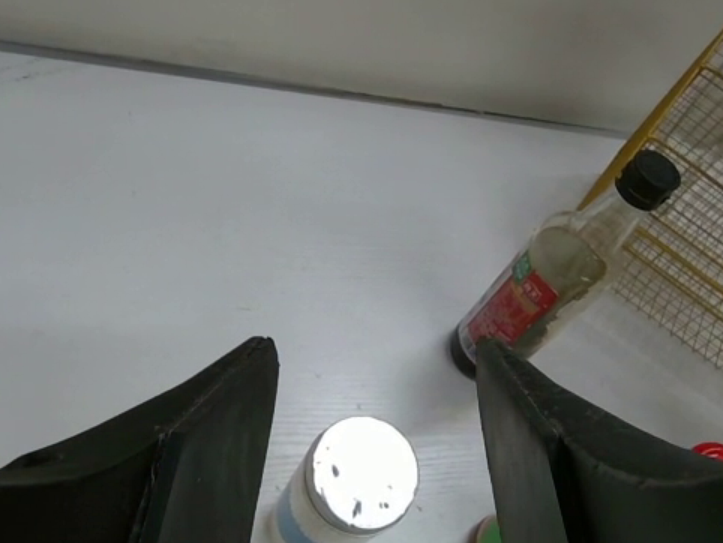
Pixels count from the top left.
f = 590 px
Out of the spot at (552, 276) and point (68, 204), which is closer in? It's the spot at (552, 276).
From the camera, how far is the spot at (350, 480)? I'd estimate 28.2 centimetres.
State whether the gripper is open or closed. The gripper is open.
Can you tell how far point (536, 48) is from the camera? Close to 67.7 centimetres.
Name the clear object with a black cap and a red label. a glass bottle
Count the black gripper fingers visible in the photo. There are two black gripper fingers.
